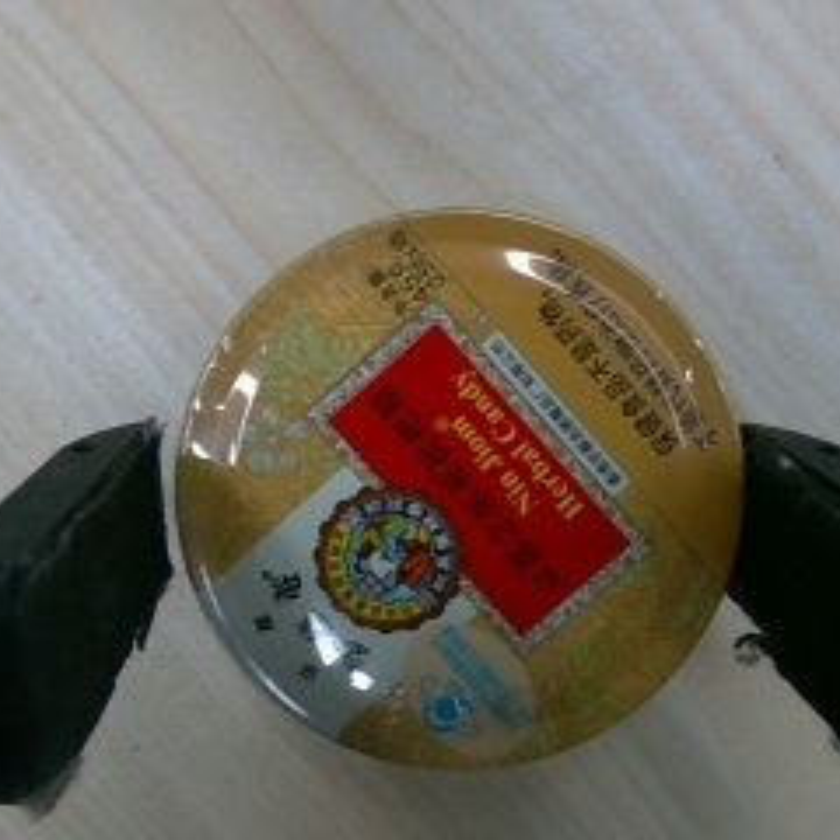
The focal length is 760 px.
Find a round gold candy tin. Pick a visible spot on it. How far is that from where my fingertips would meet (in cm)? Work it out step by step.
Where the fingertips would meet: at (437, 464), depth ~ 11.2 cm
Round gold candy tin: at (463, 460), depth ~ 8.8 cm
Forward = object depth - fingertip depth = 8.8 - 11.2 = -2.4 cm
Right of the fingertips ~ 0.1 cm
Down from the fingertips ~ -0.2 cm
Total distance = sqrt(forward**2 + right**2 + down**2) = sqrt((-2.4)**2 + 0.1**2 + (-0.2)**2) = 2.4 cm
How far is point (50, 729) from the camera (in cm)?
6.6
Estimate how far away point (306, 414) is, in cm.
7.7
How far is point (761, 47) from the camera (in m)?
0.110
